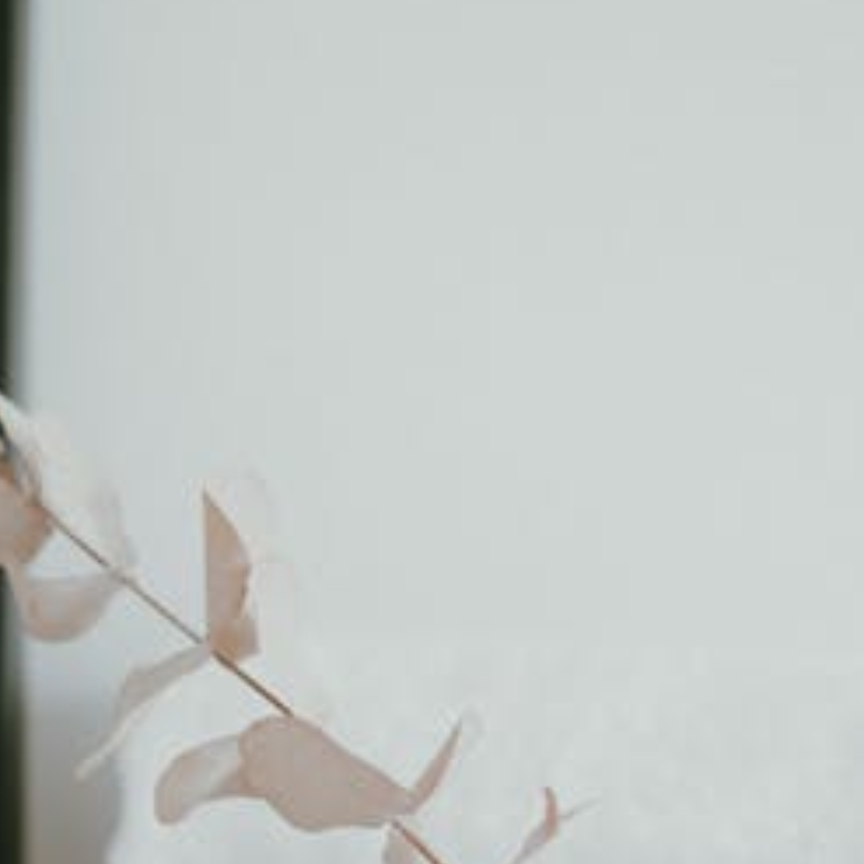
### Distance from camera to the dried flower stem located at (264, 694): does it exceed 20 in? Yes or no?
yes

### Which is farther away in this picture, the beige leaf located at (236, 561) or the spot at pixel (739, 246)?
spot at pixel (739, 246)

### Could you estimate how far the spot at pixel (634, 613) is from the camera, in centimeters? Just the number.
86.7

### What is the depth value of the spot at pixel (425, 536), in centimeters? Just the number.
87.1

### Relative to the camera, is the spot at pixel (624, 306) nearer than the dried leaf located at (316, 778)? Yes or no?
no

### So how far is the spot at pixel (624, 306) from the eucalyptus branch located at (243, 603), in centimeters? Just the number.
22.6

